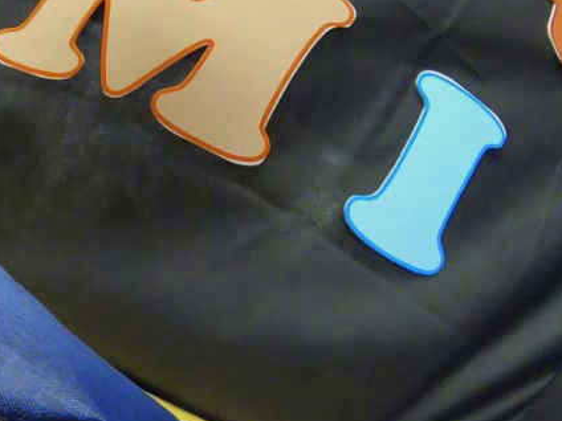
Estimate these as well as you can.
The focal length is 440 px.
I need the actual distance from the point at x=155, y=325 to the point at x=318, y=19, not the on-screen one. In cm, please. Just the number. 48.4
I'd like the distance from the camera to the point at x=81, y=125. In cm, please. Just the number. 46.1
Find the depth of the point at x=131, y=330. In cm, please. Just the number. 49.0
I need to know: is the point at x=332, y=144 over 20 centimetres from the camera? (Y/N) Y
